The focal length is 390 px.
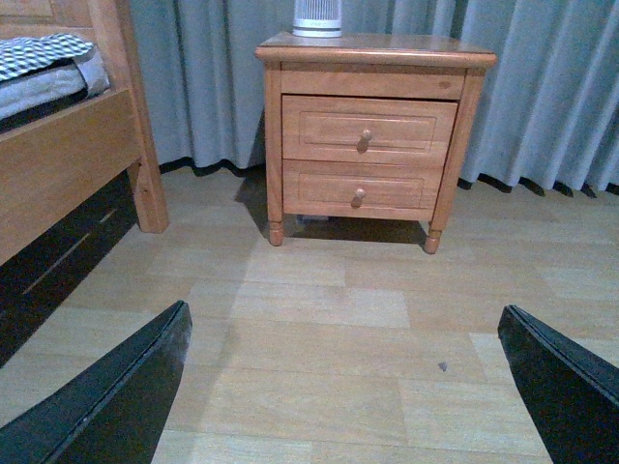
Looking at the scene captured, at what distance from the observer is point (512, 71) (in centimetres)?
108.7

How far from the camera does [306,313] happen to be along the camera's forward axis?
82.1 centimetres

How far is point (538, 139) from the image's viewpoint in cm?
122.7

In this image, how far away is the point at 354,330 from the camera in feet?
2.572

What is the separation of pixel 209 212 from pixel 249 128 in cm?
28.5

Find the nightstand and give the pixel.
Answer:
[387,56]

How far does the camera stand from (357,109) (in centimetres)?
82.0

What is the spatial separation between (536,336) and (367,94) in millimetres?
782

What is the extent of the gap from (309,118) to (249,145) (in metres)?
0.420

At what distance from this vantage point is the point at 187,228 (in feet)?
3.649

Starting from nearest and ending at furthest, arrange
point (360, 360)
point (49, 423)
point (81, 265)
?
point (49, 423) → point (360, 360) → point (81, 265)

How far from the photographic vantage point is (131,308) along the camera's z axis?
31.83 inches

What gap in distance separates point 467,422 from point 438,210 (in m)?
0.473

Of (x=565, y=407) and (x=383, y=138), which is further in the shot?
(x=383, y=138)

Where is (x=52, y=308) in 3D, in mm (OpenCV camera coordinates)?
(-532, 148, 793)

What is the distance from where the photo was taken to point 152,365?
80 mm

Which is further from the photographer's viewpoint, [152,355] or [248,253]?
[248,253]

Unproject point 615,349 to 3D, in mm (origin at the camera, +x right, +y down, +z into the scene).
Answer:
(601, 220, 751)
